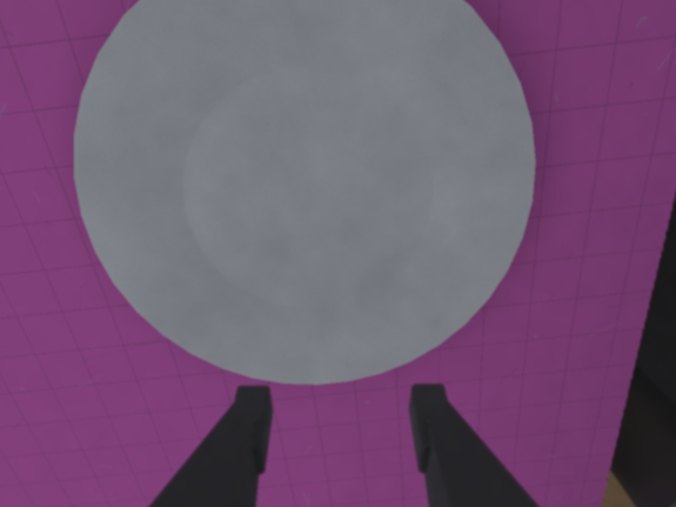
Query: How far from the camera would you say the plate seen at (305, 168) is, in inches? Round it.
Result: The camera is separated from the plate seen at (305, 168) by 10 inches.
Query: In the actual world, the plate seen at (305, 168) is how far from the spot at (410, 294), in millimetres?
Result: The distance from the plate seen at (305, 168) to the spot at (410, 294) is 101 millimetres.
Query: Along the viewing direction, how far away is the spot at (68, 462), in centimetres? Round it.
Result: In camera coordinates, the spot at (68, 462) has a depth of 34 centimetres.
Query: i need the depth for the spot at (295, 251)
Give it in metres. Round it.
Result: The spot at (295, 251) sits 0.26 metres from the camera.
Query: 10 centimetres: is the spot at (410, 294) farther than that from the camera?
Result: yes
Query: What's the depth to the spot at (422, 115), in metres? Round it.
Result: Looking through the camera, the spot at (422, 115) is about 0.23 metres away.
